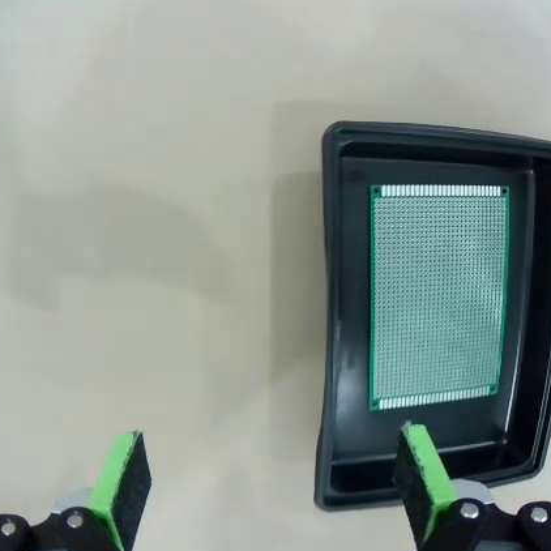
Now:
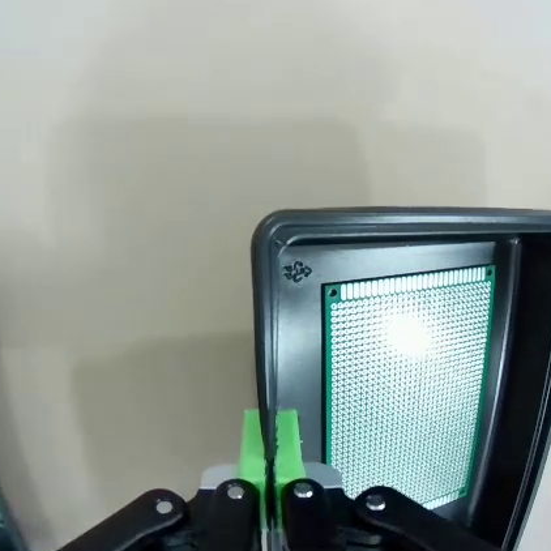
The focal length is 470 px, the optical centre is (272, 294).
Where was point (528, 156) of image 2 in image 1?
[302, 76]
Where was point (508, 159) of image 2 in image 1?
[262, 85]
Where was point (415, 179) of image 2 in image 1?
[115, 124]
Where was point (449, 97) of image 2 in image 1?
[167, 28]
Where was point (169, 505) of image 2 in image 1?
on the gripper
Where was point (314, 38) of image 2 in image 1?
[20, 14]
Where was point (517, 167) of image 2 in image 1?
[280, 93]
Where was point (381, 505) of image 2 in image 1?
on the gripper
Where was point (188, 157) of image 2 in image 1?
out of view
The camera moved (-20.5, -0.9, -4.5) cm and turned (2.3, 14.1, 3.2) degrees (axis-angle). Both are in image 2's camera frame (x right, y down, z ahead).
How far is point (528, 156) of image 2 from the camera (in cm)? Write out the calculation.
Match in image 1: (302, 76)
Lens distortion: too large to triangulate
Depth by eye ≈ 25.8 cm
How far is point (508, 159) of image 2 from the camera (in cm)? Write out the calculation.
Match in image 1: (262, 85)
Lens distortion: too large to triangulate
Depth by eye ≈ 25.3 cm
